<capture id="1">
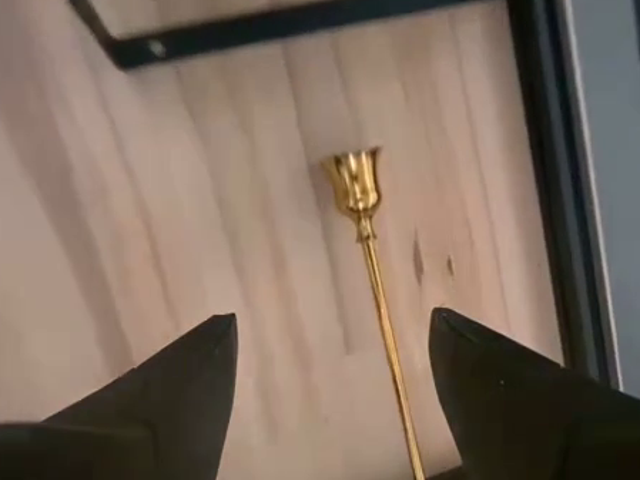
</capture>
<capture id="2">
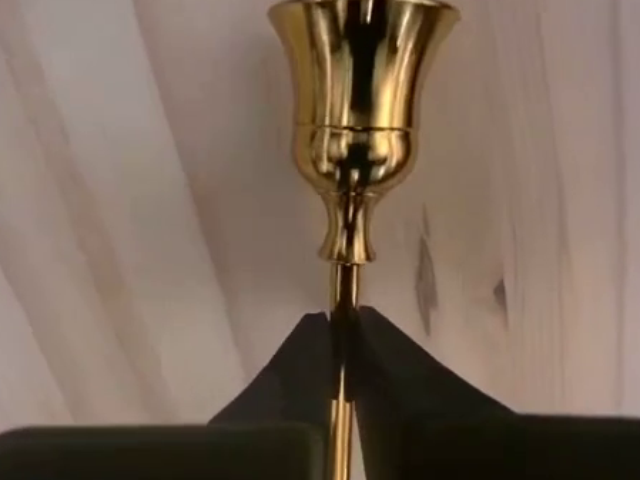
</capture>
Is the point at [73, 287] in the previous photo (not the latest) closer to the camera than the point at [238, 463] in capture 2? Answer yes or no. No
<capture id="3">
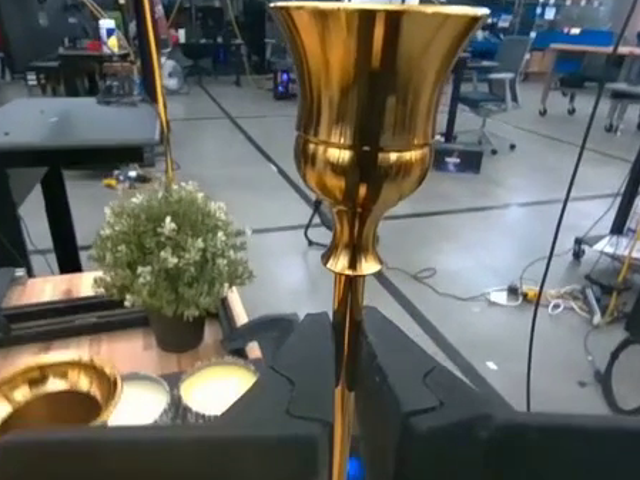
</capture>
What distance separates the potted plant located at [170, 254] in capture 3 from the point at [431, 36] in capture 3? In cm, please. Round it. Approximately 45 centimeters
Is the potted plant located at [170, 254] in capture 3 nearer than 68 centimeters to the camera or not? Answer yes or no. Yes
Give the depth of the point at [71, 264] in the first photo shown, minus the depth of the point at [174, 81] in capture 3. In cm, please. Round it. -642 centimeters
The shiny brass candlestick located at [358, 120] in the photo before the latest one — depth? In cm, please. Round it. Approximately 9 centimeters
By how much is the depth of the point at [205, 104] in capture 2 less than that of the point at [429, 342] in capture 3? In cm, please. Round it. 191 centimeters
